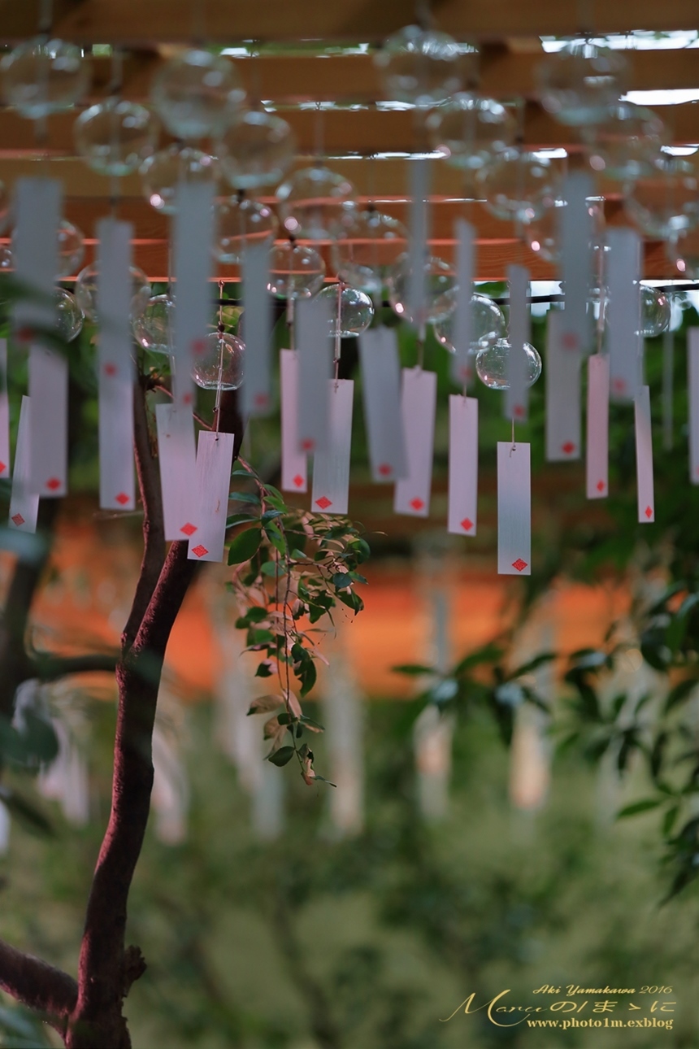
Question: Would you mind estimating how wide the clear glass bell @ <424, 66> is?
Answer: 0.07 m

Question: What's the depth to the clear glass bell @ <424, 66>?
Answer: 1.31 m

